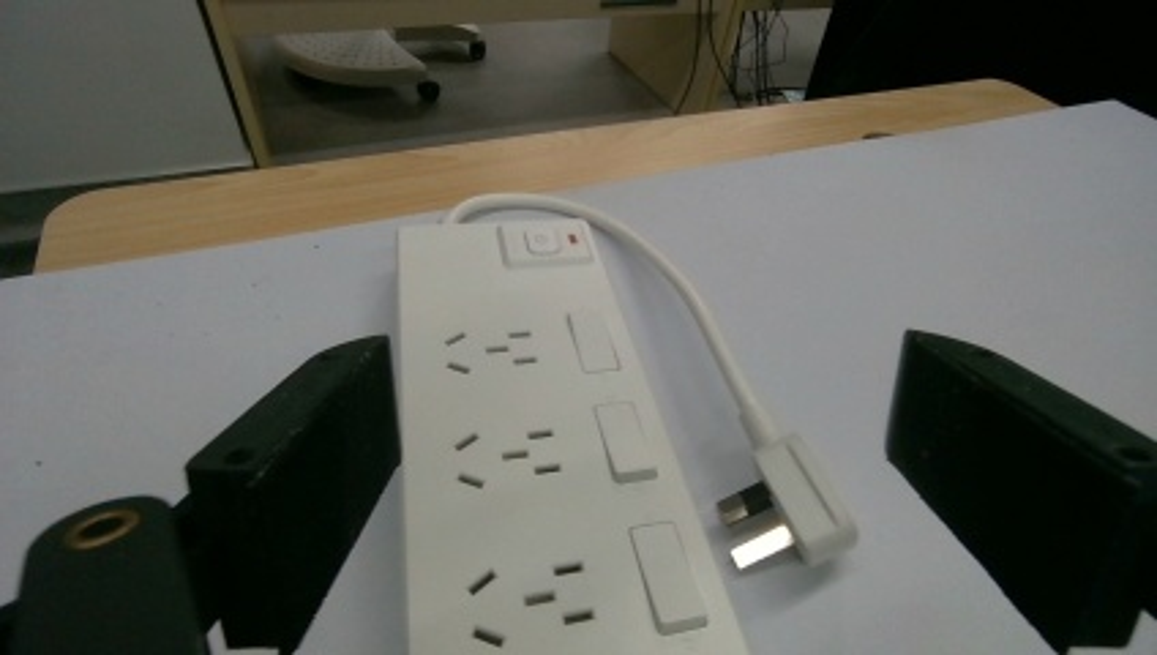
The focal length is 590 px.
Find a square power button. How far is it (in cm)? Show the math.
Position in the image: (541, 244)
Opposite edges: (503, 244), (588, 244)
Span in pixels = 588 - 503 = 85 px
Real span ≈ 3.7 cm
Distance from the camera = focal length · real span / span in pixels = 590 · 3.7 / 85 = 25.7 cm
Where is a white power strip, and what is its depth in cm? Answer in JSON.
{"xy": [560, 566], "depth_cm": 16.3}
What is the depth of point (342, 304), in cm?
25.6
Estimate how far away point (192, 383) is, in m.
0.220
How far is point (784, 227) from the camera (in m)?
0.333
